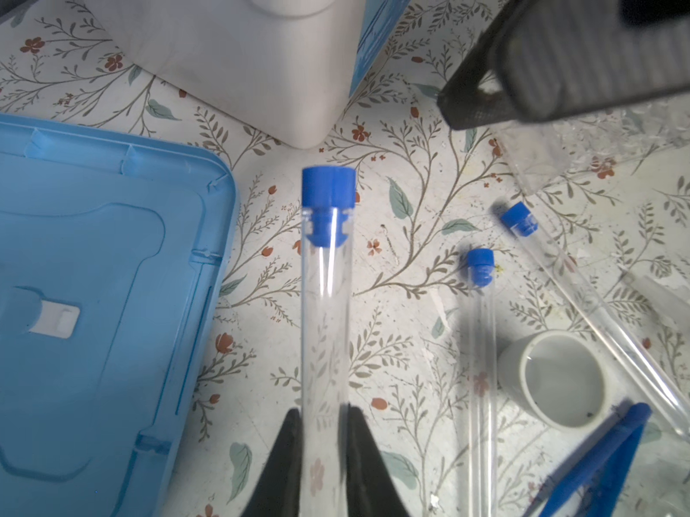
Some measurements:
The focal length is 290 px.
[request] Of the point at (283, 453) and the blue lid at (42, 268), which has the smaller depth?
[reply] point at (283, 453)
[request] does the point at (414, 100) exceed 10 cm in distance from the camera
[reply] Yes.
